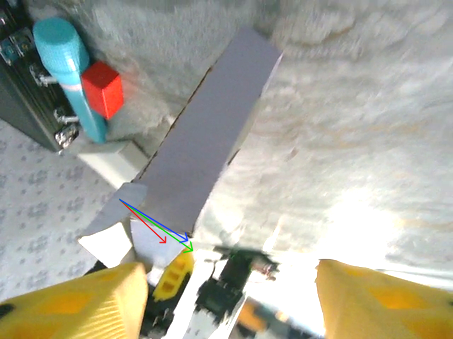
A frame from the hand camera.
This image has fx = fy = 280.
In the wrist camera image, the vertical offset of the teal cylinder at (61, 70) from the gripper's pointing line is four centimetres up.
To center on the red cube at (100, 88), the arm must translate left.
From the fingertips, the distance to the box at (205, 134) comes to seven centimetres.
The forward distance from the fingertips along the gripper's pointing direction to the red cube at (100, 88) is twenty-four centimetres.
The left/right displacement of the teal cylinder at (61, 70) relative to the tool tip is seventeen centimetres left.
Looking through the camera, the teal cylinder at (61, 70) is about twenty-eight centimetres away.
